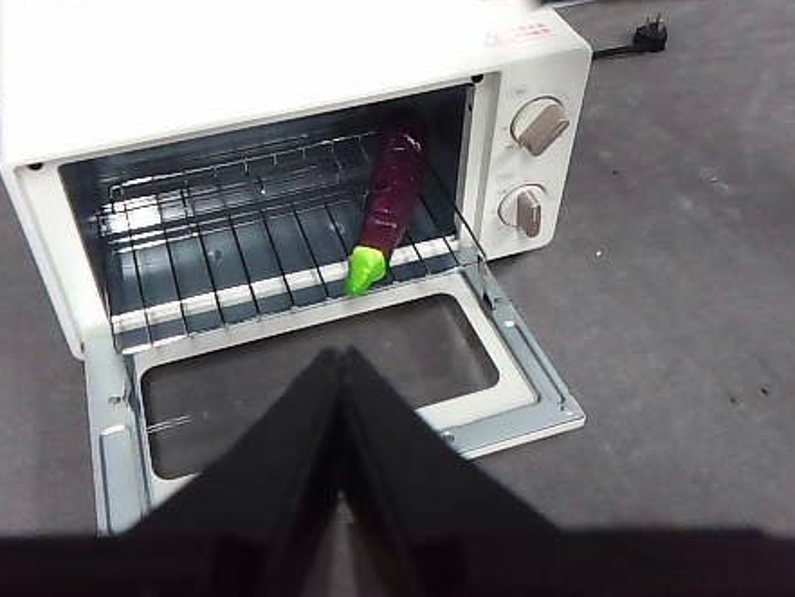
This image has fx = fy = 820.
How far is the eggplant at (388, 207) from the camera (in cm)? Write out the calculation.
Physical size ≈ 3.2 cm
Edge pixels: (367, 202), (412, 214)
Size in the image = √((412 − 367)² + (214 − 202)²) = 47 px
Depth = focal length × physical size / size in the image = 820 × 3.2 / 47 = 55.8 cm
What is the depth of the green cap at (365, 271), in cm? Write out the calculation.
Physical size ≈ 3.0 cm
Edge pixels: (363, 293), (369, 248)
Size in the image = √((369 − 363)² + (293 − 248)²) = 45 px
Depth = focal length × physical size / size in the image = 820 × 3.0 / 45 = 54.7 cm
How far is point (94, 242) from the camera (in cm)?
55.1
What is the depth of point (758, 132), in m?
0.770
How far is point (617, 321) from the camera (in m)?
0.609
